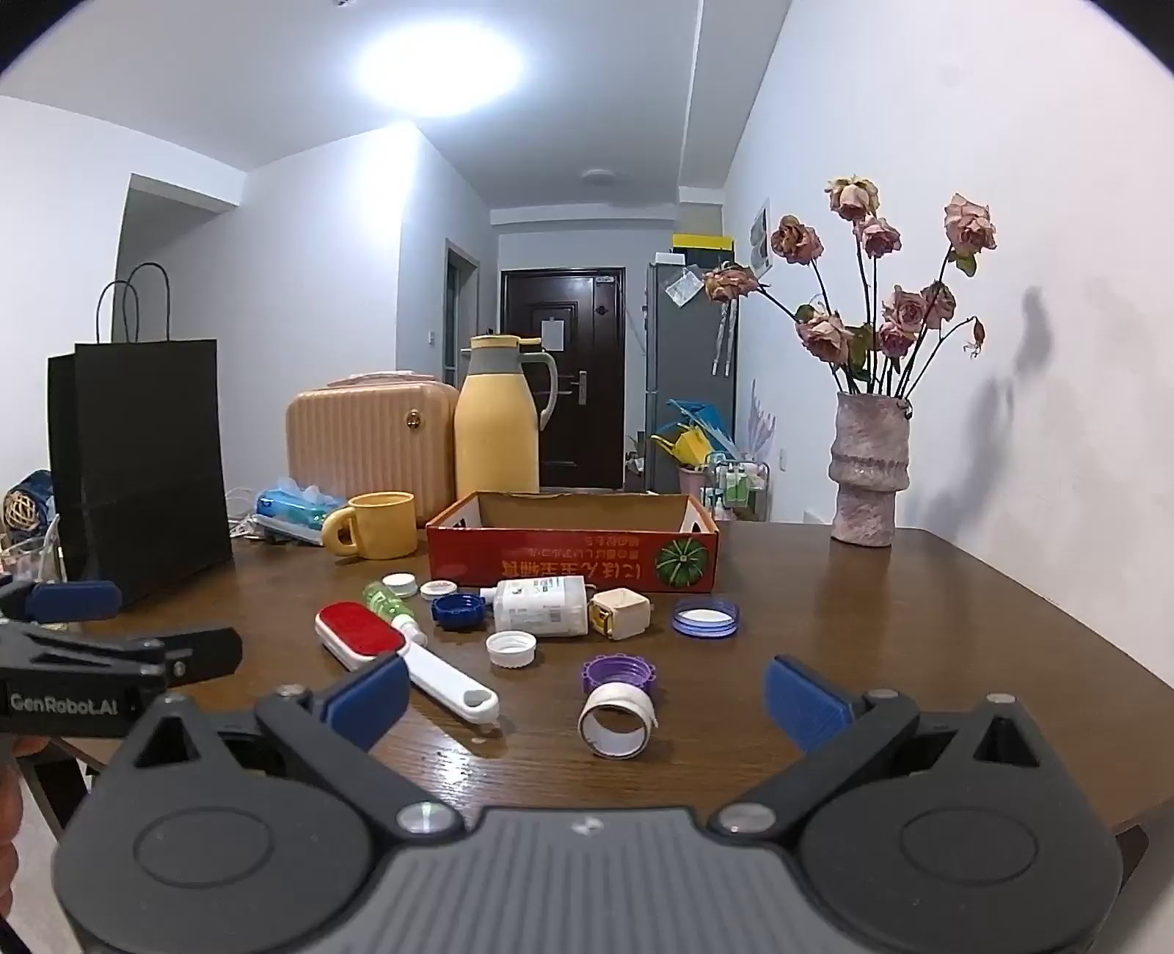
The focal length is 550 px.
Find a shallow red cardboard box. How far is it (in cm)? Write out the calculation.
Pixel: (637, 541)
Edge pixels: (427, 538), (717, 544)
Size in the image = sqrt((717 - 427)**2 + (544 - 538)**2) = 290 px
Real size ~ 32.9 cm
Depth = focal length * real size / size in the image = 550 * 32.9 / 290 = 62.4 cm
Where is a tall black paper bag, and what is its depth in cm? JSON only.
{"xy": [132, 412], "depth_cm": 49.0}
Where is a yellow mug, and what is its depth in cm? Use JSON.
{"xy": [381, 521], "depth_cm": 70.9}
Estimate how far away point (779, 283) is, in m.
2.087
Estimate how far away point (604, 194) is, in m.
4.123
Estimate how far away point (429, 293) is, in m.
3.345
